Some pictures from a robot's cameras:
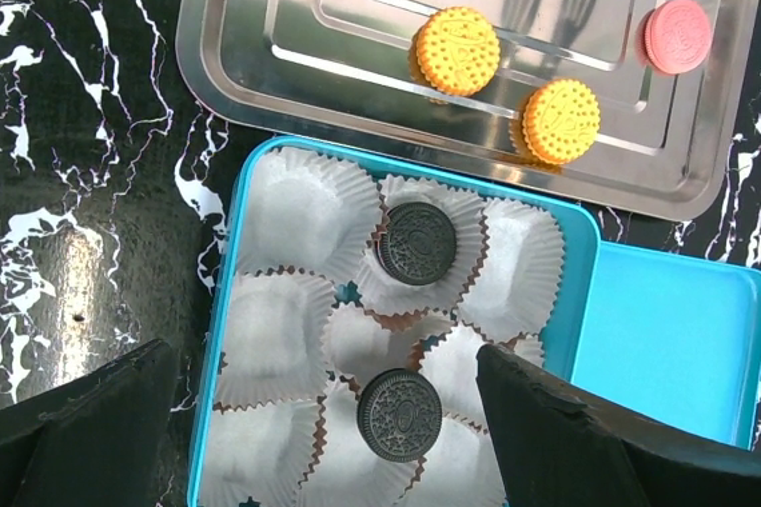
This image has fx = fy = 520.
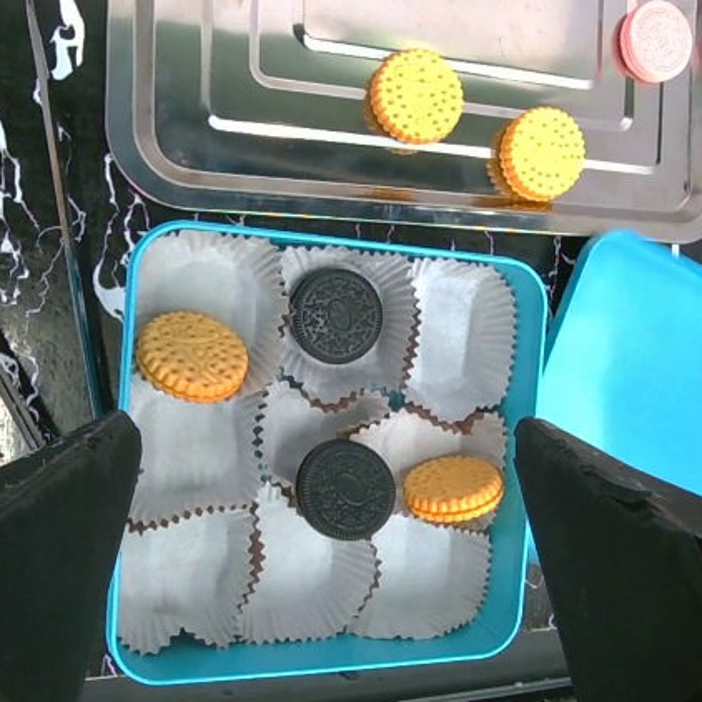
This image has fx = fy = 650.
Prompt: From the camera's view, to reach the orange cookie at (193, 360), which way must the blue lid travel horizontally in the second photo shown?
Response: Left

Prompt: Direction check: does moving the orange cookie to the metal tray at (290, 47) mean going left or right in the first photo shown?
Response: Left

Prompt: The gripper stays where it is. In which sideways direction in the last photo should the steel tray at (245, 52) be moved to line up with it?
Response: Right

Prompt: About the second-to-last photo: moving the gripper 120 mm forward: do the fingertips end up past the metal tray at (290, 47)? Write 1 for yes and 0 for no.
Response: 0

